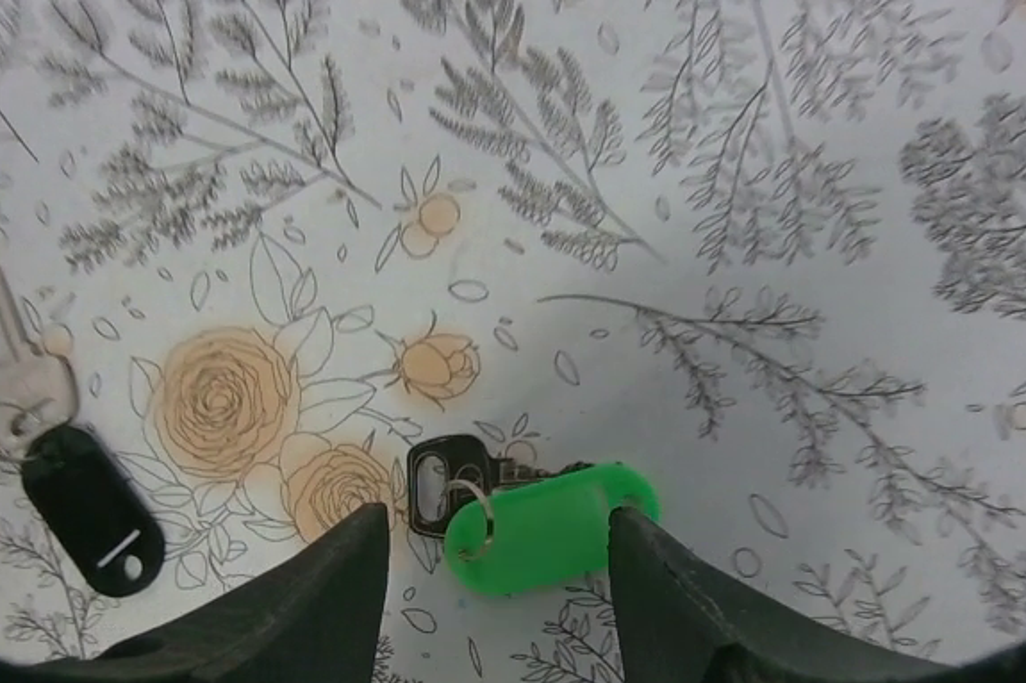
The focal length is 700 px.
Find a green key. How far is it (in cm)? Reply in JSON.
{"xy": [532, 535], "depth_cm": 15.5}
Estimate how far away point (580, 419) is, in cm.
16.1
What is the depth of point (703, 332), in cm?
16.0
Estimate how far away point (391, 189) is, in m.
0.175
